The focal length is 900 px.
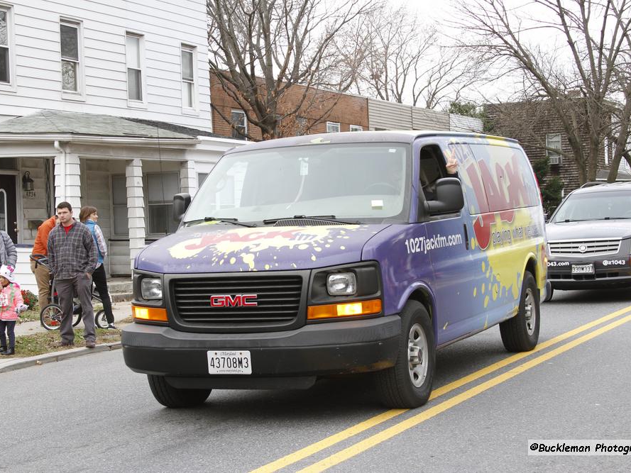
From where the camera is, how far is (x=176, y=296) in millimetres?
6413

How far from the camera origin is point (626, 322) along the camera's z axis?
1168 cm

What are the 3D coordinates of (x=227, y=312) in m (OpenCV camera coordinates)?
(-0.61, 0.53, 6.23)

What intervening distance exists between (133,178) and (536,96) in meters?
19.0

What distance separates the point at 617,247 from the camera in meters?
14.1

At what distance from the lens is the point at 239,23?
2899 cm

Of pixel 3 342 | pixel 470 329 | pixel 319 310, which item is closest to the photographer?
pixel 319 310

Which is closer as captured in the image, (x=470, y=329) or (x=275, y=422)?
(x=275, y=422)

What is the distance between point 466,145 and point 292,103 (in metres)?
22.6

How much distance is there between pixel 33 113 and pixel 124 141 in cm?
220

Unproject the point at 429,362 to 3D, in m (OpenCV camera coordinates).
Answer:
(0.86, 0.96, 6.80)

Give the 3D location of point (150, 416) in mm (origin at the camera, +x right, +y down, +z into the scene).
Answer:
(-1285, 1407, 6997)

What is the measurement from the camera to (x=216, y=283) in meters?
6.25

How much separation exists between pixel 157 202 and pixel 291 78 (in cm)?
761

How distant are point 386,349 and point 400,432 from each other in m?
0.56

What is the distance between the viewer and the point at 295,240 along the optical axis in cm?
630

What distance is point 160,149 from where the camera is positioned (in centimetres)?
1984

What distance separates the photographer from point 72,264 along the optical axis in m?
11.3

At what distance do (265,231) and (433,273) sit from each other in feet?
4.62

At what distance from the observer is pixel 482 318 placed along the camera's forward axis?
8.02 metres

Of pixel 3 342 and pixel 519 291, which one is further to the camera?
pixel 3 342

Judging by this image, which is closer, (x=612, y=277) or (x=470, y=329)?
(x=470, y=329)

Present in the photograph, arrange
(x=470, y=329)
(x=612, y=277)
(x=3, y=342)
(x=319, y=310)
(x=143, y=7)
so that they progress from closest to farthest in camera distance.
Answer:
1. (x=319, y=310)
2. (x=470, y=329)
3. (x=3, y=342)
4. (x=612, y=277)
5. (x=143, y=7)
